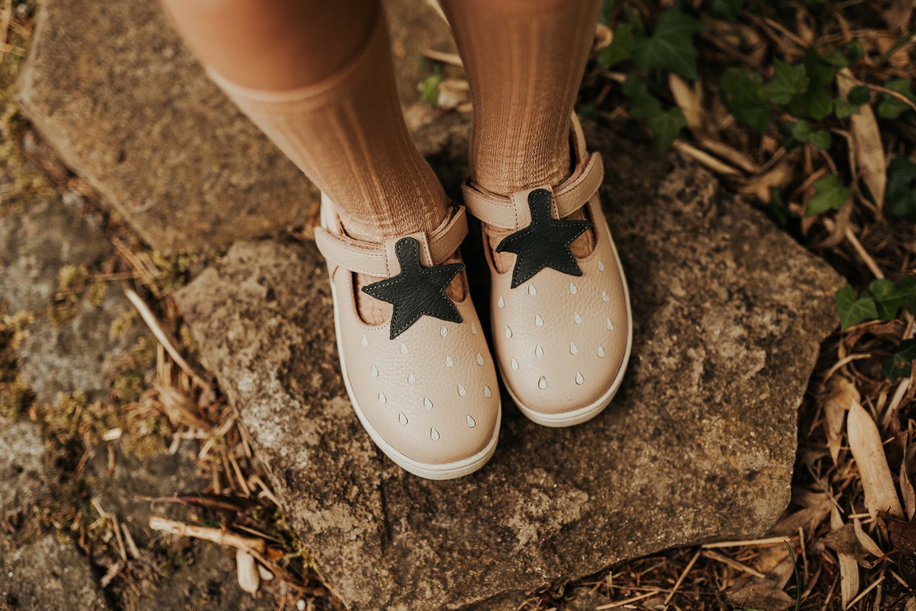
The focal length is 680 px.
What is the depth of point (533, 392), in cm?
36.1
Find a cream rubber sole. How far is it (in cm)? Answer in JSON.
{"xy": [392, 452], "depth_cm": 36.6}
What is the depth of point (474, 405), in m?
0.35
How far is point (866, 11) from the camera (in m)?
0.51
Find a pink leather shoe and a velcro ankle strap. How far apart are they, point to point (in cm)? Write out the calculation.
Pink leather shoe: pixel (557, 296), depth ≈ 35.8 cm
Velcro ankle strap: pixel (385, 251), depth ≈ 33.8 cm
Offset in the image plane ≈ 9.1 cm
Depth offset = 35.8 − 33.8 = 2.0 cm
Total distance = √(offset in the image plane² + depth offset²) = √(9.1² + 2.0²) = 9.3 cm
